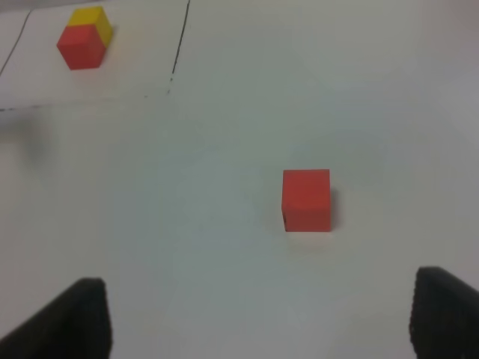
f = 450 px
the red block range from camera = 37.6 centimeters
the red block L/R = right
